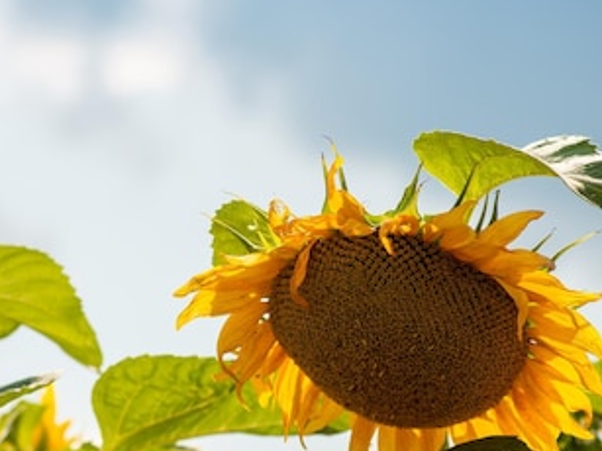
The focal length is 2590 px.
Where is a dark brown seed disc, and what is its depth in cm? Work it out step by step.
Location: (399, 330)
Edges: (271, 289), (520, 369)
Size in the image = √((520 − 271)² + (369 − 289)²) = 262 px
True size ≈ 15.4 cm
Distance = focal length × true size ÷ size in the image = 2590 × 15.4 ÷ 262 = 152.2 cm
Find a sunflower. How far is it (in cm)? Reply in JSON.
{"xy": [404, 330], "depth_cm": 151.0}
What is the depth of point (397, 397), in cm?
152.8
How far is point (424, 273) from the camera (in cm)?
151.7
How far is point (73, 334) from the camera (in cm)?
190.4
